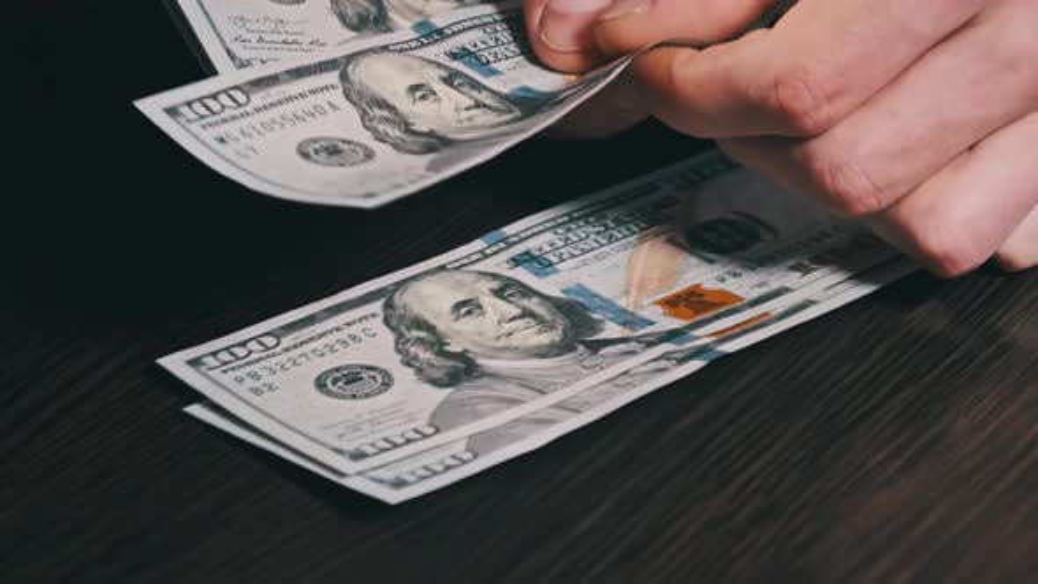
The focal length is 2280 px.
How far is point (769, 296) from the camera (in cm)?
46.3
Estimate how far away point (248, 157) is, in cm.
45.5
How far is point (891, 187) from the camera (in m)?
0.446
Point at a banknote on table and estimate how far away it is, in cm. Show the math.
Location: (530, 317)
Endpoints: (224, 407), (873, 238)
Size in pixels = √((873 − 224)² + (407 − 238)²) = 671 px
True size ≈ 13.5 cm
Distance from the camera = focal length × true size ÷ size in pixels = 2280 × 13.5 ÷ 671 = 45.9 cm
